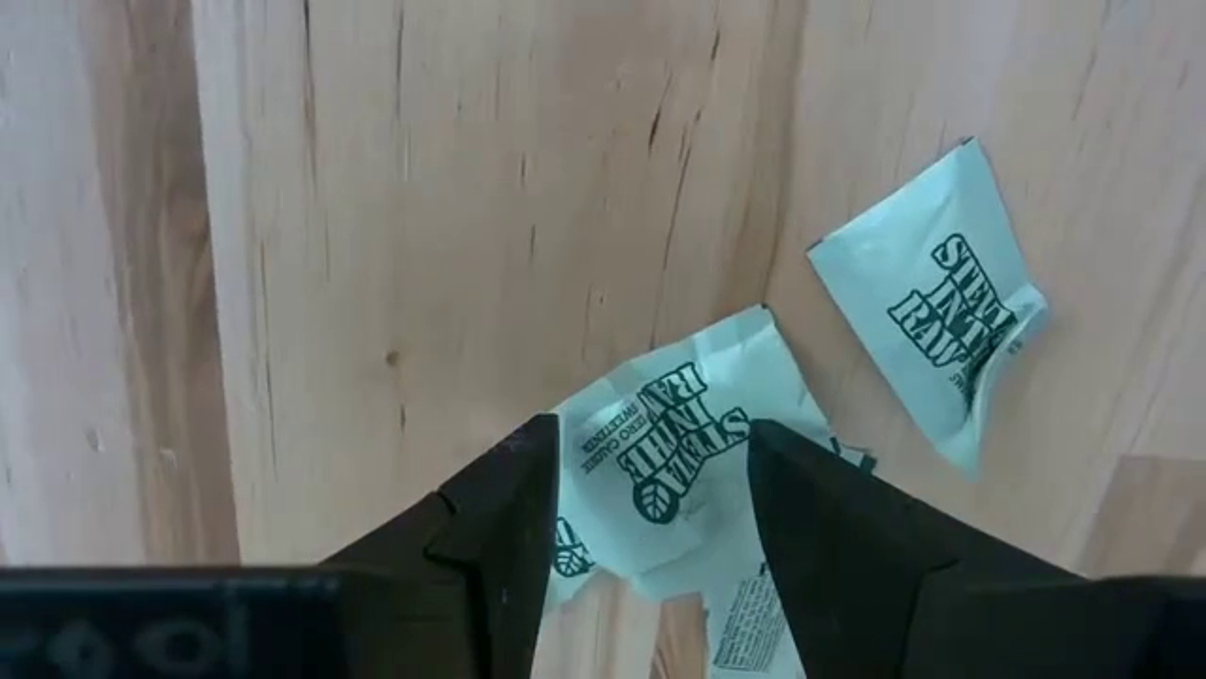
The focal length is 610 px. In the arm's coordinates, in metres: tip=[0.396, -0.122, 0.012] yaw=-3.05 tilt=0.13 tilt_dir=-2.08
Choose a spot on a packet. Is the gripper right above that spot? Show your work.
Packet: pixel (664, 476)
Going straight down, the gripper lands at: (656, 430)
Gap right in the image ≈ 0.002 m
Gap up in the image ≈ -0.010 m
Image right, in the arm's axes = (cos(yaw), sin(yaw)) = (cos(-3.05), sin(-3.05)) = (-0.996, -0.091)
Image up, in the arm's axes = (-sin(yaw), cos(yaw)) = (0.091, -0.996)
Move = gap right × image right + gap up × image up = 0.002 × (-0.996, -0.091) + (-0.010) × (0.091, -0.996) = (-0.003, 0.010) m
New position = tip + move = (0.396, -0.122) + (-0.003, 0.010) = (0.393, -0.112) m
Length of the move = √((-0.003)² + 0.010²) = 0.010 m
Lined up (within 0.02 m)? 0.010 < 0.02, so yes
